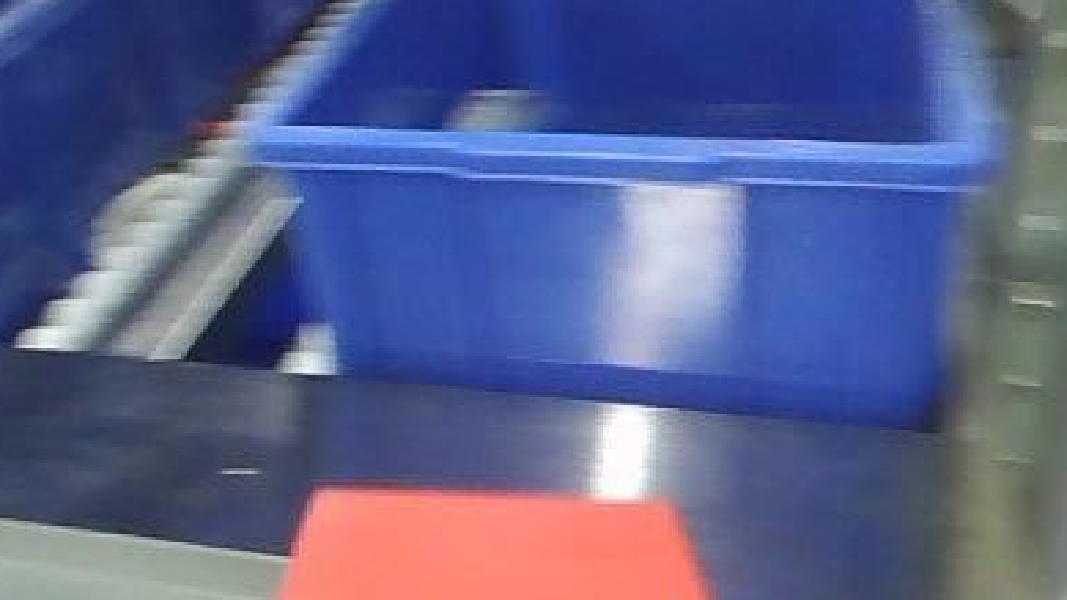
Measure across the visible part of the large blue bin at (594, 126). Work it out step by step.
Real size ~ 35.1 cm
Edges: (270, 97), (991, 162)
Apparent size = sqrt((991 - 270)**2 + (162 - 97)**2) = 724 px
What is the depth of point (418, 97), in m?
0.888
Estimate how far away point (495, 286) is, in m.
0.674
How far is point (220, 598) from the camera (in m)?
0.536
